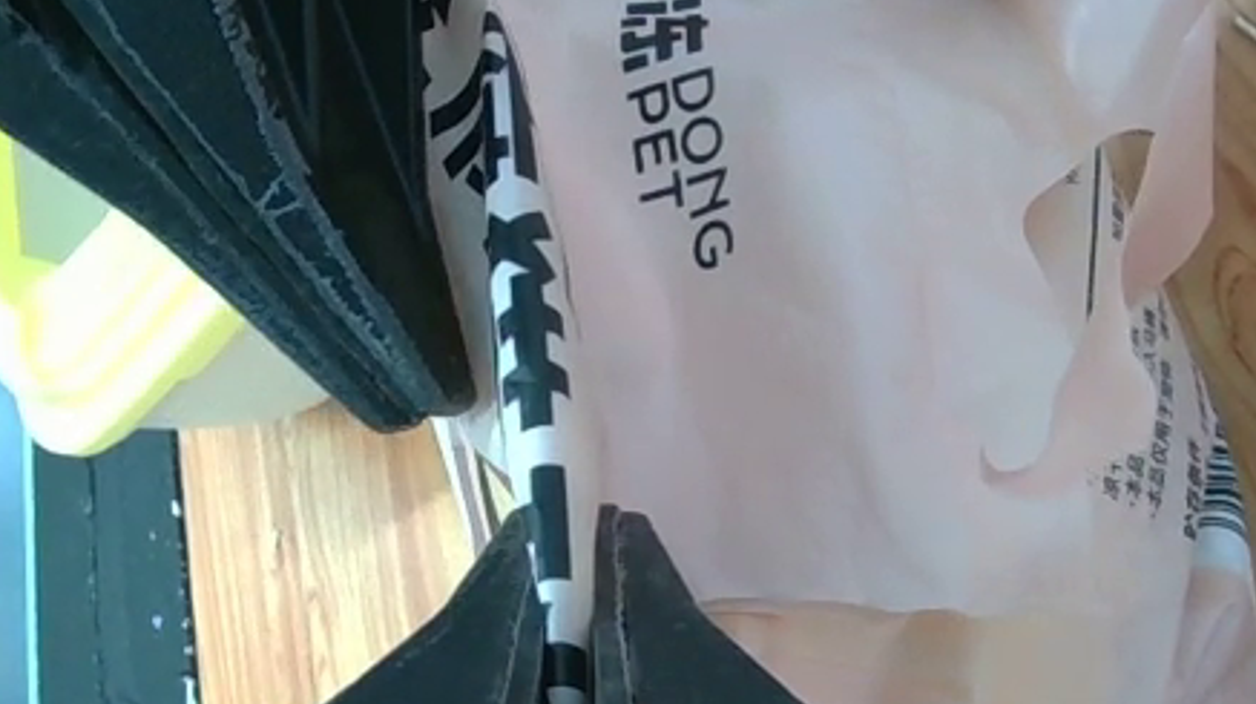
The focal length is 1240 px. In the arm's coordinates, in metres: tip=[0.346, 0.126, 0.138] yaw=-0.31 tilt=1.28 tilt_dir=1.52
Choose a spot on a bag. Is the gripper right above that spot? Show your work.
Bag: at (849, 7)
Where the gripper would land: (988, 640)
Offset right in the picture ≈ 0.032 m (as if seen from straight overhead; perspective puts the point's pixel left of the landing spot)
Offset up in the picture ≈ 0.078 m
Picture right, in the arm's axes = (cos(yaw), sin(yaw)) = (cos(-0.31), sin(-0.31)) = (0.952, -0.305)
Picture up, in the arm's axes = (-sin(yaw), cos(yaw)) = (0.305, 0.952)
Move = offset right × picture right + offset up × picture up = 0.032 × (0.952, -0.305) + 0.078 × (0.305, 0.952) = (0.054, 0.064) m
Target = tip + move = (0.346, 0.126) + (0.054, 0.064) = (0.400, 0.190) m
Length of the move = √(0.054² + 0.064²) = 0.084 m
Lined up (within 0.02 m)? 0.084 ≥ 0.02, so no
